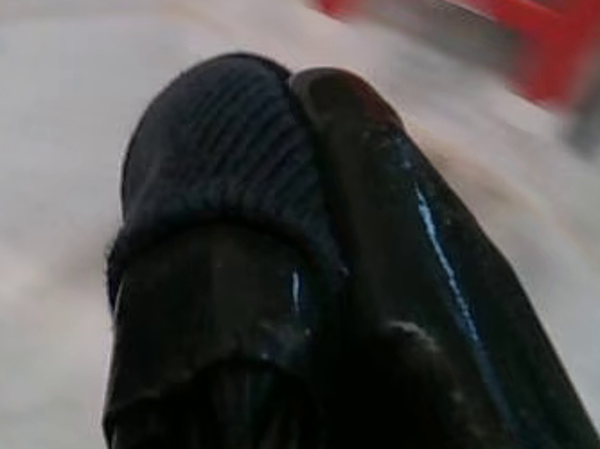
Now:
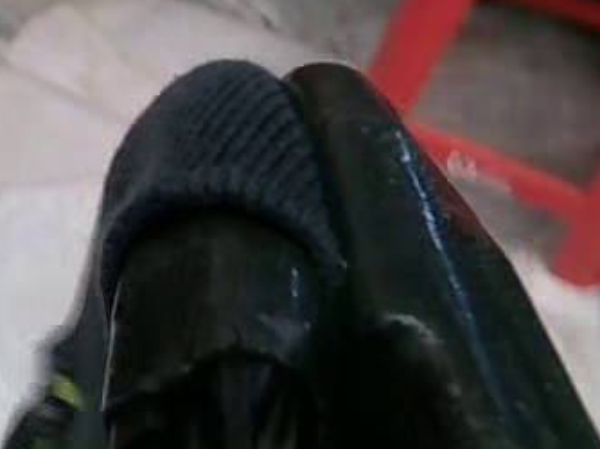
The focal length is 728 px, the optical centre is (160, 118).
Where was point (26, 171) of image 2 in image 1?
[28, 4]
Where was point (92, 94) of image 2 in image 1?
out of view
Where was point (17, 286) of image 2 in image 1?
[19, 104]
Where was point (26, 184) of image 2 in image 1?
[27, 15]
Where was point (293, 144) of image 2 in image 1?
on the gripper
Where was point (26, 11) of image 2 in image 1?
out of view
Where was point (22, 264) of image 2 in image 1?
[24, 86]
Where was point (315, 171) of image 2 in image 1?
on the gripper
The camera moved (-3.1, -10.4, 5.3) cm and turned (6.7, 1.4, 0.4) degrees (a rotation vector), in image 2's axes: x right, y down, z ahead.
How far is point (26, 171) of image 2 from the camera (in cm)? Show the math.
Same point in image 1: (28, 4)
Lens distortion: small
Corrected for the turn = (28, 4) rotated by (-6.7, -1.4, -0.4) degrees = (11, 91)
Disparity in y = 91 - 171 = -80 px
Pixels from centre = 91 - 118 = -27 px
Depth = (focal length * move down - pixels from centre * move ahead) / disparity = (728 * (-10.4) - (-27) * 5.3) / (-80) = (-7571.2 - (-143.1)) / (-80) = -7428.1 / (-80) = 92.9 cm
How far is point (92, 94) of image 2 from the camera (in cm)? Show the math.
Same point in image 1: out of view, so can't triangulate
Depth by eye ≈ 100.0 cm
